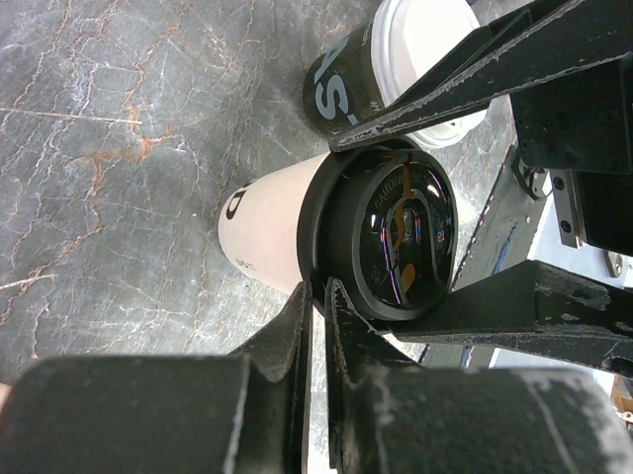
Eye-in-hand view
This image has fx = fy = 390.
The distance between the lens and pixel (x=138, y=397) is 3.1 centimetres.
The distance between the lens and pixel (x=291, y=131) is 26.8 centimetres.
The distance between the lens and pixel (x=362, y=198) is 13.9 centimetres.
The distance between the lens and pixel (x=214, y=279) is 23.8 centimetres.
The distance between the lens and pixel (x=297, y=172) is 17.6 centimetres.
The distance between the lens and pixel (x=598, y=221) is 15.4 centimetres.
